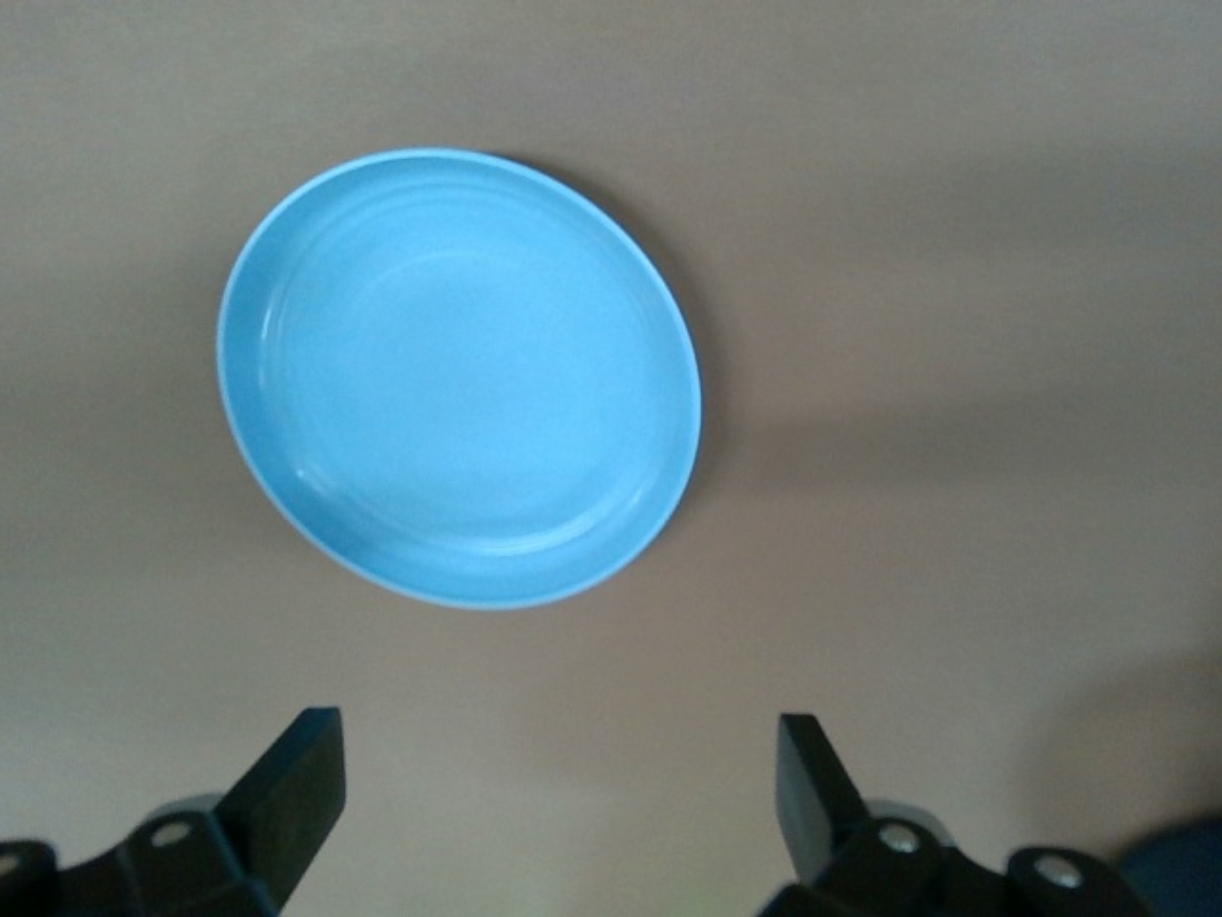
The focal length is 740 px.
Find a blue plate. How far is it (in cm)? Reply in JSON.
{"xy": [455, 362], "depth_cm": 31.2}
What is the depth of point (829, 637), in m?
0.366
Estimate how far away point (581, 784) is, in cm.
42.8
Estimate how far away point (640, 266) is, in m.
0.273
